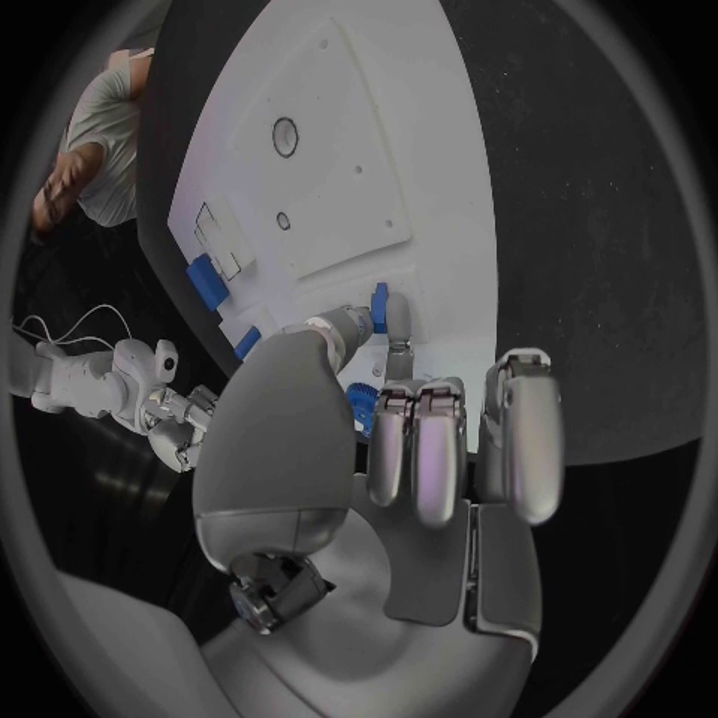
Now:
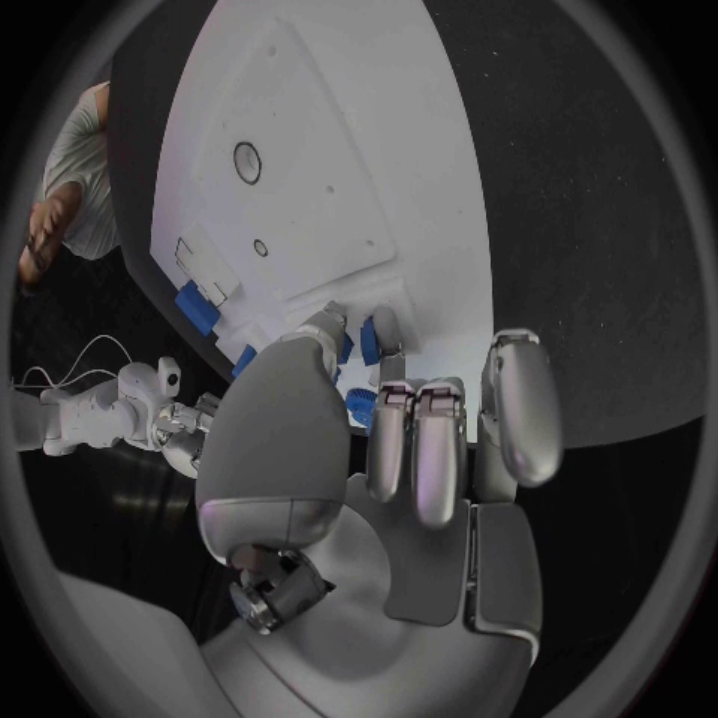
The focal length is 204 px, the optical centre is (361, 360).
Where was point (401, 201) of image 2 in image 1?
[420, 189]
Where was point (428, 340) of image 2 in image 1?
[434, 330]
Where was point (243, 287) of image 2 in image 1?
[257, 264]
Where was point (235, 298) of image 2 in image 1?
[248, 275]
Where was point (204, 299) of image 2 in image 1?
[215, 273]
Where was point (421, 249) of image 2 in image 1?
[434, 235]
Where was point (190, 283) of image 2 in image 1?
[204, 256]
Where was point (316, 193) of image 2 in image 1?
[345, 172]
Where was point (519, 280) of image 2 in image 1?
[522, 275]
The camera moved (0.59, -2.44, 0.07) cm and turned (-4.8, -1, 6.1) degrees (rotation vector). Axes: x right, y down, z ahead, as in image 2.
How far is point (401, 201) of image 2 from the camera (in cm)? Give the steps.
Match in image 1: (420, 189)
Lens distortion: too large to triangulate
Depth by eye ≈ 8.7 cm
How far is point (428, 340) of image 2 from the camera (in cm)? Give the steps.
Match in image 1: (434, 330)
Lens distortion: small
Without the rotation = (434, 330) rotated by (4.8, 1, -6.1) degrees = (435, 304)
Shift in y = 304 - 340 = -36 px
Pixels from centre = 304 - 360 = -56 px
Depth = (focal length · move down - pixels from centre · move ahead) / shift = (204 · (-2.44) - (-56) · 0.07) / (-36) = (-497.76 - (-3.92)) / (-36) = -493.84 / (-36) = 13.7 cm
